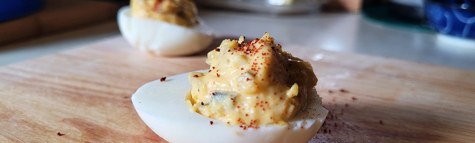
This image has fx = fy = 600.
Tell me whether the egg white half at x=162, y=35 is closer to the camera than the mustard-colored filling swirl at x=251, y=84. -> No
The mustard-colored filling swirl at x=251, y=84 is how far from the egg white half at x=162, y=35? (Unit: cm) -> 11.2 cm
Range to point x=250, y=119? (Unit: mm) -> 184 mm
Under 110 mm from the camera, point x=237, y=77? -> No
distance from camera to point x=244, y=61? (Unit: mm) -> 188 mm
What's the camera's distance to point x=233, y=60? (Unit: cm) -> 18.9 cm
